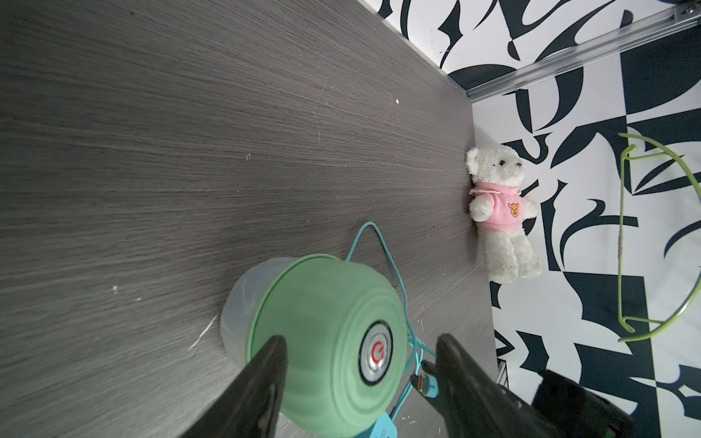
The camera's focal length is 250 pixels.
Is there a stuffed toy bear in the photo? Yes, there is.
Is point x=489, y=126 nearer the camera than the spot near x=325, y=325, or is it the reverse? spot near x=325, y=325
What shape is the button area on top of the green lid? Round
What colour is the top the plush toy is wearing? The plush toy's top is pink.
